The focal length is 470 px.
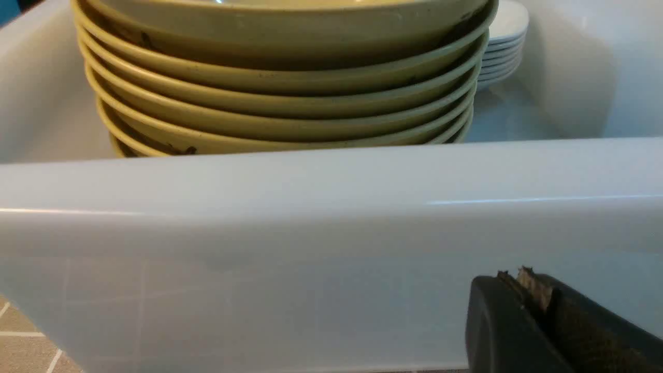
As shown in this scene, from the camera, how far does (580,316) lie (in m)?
0.094

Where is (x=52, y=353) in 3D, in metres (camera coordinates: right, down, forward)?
(-0.140, 0.080, 0.234)

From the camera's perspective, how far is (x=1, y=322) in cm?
24.9

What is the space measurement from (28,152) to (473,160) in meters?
0.215

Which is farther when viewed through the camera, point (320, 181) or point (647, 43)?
point (647, 43)

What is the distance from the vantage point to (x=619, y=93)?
0.321 meters

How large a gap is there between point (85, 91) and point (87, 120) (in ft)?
0.054

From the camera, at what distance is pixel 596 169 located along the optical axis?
107 millimetres

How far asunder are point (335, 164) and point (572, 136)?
32.7 cm

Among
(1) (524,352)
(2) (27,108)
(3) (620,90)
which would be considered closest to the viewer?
(1) (524,352)

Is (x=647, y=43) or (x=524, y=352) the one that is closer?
(x=524, y=352)

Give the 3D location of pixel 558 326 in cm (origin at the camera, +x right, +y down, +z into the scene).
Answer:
(4.5, 2.7, 9.4)

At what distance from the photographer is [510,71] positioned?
15.70 inches

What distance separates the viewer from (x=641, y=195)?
0.101 metres

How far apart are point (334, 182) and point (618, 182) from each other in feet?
0.206

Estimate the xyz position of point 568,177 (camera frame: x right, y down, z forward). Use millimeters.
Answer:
(53, -3, 105)

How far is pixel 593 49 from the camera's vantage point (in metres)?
0.353

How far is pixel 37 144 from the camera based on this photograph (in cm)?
23.2

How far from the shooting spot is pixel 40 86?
23.4 centimetres

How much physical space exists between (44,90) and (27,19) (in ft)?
0.147

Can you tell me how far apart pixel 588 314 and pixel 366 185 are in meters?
0.053

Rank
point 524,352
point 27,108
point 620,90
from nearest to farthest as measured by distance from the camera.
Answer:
point 524,352 → point 27,108 → point 620,90

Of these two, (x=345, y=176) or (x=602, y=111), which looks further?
(x=602, y=111)
